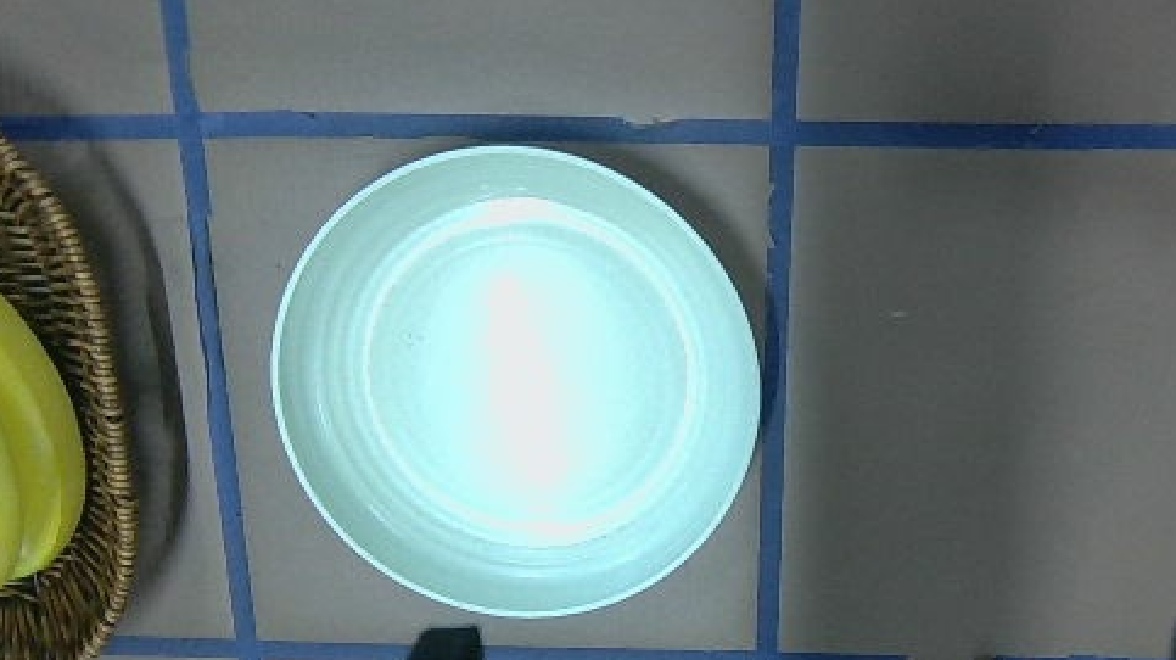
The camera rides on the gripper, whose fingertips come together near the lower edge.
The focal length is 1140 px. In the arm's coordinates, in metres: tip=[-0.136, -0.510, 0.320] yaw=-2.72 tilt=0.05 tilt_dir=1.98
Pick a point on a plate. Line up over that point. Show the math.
Plate: at (514, 371)
Going straight down, the gripper lands at: (787, 276)
Gap right in the image ≈ -0.114 m
Gap up in the image ≈ -0.037 m
Image right, in the arm's axes = (cos(yaw), sin(yaw)) = (cos(-2.72), sin(-2.72)) = (-0.912, -0.409)
Image up, in the arm's axes = (-sin(yaw), cos(yaw)) = (0.409, -0.912)
Move = gap right × image right + gap up × image up = -0.114 × (-0.912, -0.409) + (-0.037) × (0.409, -0.912) = (0.089, 0.080) m
Target = tip + move = (-0.136, -0.510) + (0.089, 0.080) = (-0.047, -0.430) m
Length of the move = √(0.089² + 0.080²) = 0.120 m
Already lined up (within 0.02 m)? 0.120 ≥ 0.02, so no
